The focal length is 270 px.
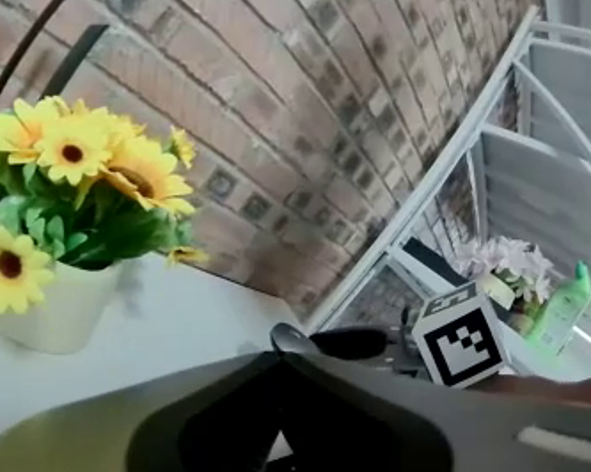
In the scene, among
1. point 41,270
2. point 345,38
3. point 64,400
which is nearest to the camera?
point 41,270

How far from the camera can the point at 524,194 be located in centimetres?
71.5

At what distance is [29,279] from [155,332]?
20.1 cm

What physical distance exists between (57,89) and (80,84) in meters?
0.128

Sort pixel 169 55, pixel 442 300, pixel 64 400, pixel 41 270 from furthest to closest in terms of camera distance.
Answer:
pixel 169 55
pixel 442 300
pixel 64 400
pixel 41 270

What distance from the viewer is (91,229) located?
0.149m

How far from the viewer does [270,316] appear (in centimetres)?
49.6

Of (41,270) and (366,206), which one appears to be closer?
(41,270)

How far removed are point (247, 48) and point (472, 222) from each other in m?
1.208

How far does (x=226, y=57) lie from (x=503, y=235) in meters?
1.311

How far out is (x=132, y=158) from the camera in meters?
0.160

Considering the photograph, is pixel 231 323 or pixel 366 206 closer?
pixel 231 323

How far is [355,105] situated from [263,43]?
20.7 cm

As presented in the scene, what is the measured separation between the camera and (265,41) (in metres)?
0.313

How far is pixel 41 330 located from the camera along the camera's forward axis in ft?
0.437

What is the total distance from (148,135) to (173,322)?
234 mm

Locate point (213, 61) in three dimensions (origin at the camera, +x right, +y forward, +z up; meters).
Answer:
(-0.102, 0.293, 0.224)

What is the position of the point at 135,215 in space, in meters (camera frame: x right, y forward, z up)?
(-0.114, 0.172, 0.014)

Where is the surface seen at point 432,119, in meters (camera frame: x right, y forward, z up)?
(0.342, 0.594, 0.282)

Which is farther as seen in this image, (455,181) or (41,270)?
(455,181)

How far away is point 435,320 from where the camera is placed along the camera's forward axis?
205 mm

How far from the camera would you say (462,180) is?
0.848m

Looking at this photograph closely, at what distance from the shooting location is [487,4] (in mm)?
501
